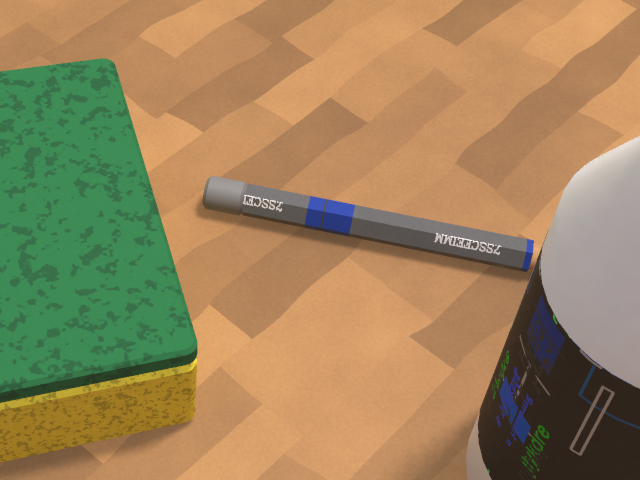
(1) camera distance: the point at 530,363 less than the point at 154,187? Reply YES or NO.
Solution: YES
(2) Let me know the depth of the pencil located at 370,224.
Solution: approximately 32.3 centimeters
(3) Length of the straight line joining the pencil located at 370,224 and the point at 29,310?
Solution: approximately 10.3 centimeters
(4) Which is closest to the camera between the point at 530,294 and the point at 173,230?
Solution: the point at 530,294
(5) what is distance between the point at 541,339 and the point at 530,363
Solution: approximately 0.9 centimeters
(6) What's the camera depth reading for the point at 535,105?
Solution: approximately 37.5 centimeters
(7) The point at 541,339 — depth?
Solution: approximately 22.8 centimeters
